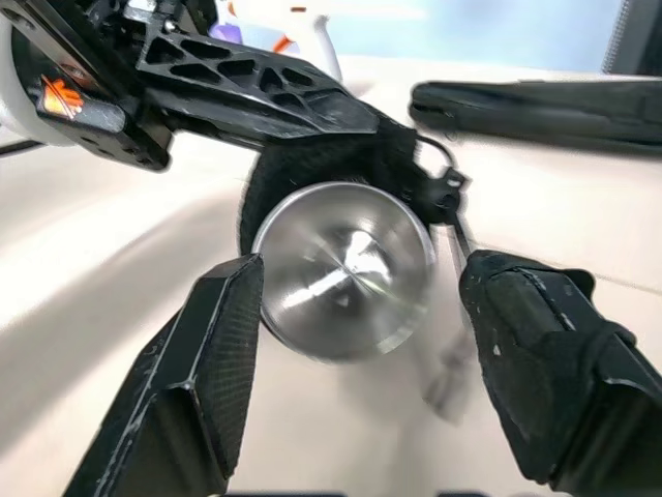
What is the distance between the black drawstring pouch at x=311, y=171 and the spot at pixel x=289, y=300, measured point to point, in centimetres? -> Estimated: 4.0 centimetres.
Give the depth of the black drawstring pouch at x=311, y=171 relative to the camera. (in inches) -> It's roughly 5.0 inches from the lens.
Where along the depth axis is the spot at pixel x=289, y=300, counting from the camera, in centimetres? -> Somewhere near 12.4 centimetres.
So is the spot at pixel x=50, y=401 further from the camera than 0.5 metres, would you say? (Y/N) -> N.
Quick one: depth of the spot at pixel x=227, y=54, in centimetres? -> Its depth is about 11.9 centimetres.
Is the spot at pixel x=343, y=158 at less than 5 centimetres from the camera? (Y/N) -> N.
